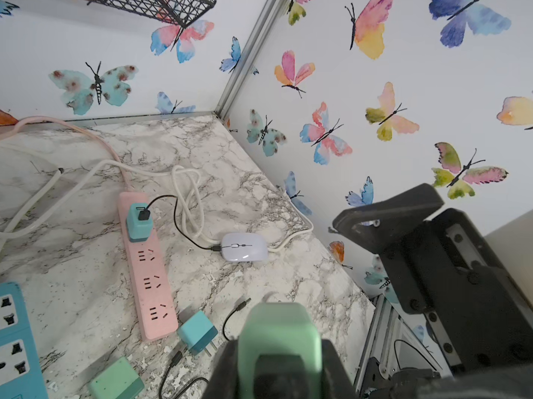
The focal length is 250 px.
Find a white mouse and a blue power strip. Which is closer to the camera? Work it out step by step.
White mouse: at (243, 246), depth ≈ 51.3 cm
Blue power strip: at (5, 389), depth ≈ 24.0 cm
Comparison: 24.0 < 51.3
Closer to the camera: blue power strip
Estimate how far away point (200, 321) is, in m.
0.382
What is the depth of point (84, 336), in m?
0.317
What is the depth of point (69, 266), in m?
0.348
